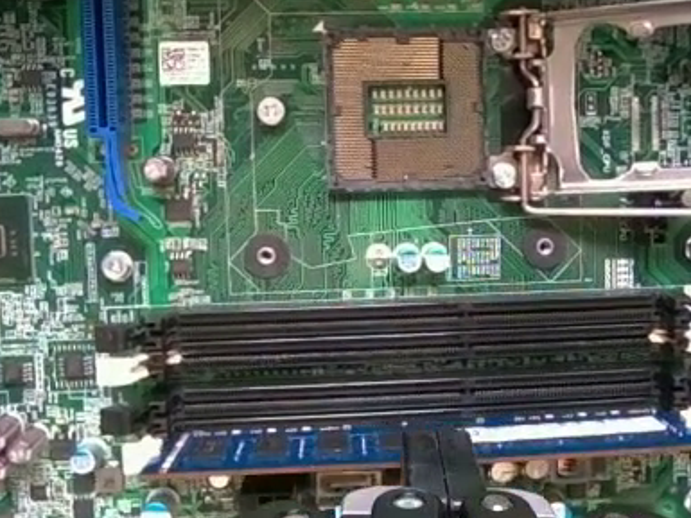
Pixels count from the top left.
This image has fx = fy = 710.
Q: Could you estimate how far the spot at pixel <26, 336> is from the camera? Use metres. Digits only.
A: 0.191
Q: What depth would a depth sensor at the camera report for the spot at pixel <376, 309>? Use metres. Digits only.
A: 0.185
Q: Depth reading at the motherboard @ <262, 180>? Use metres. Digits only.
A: 0.187
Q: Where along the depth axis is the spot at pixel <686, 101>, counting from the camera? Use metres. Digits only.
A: 0.185
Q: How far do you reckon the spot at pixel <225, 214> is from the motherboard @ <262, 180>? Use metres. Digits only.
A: 0.013
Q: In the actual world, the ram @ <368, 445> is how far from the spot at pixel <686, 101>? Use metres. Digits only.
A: 0.125
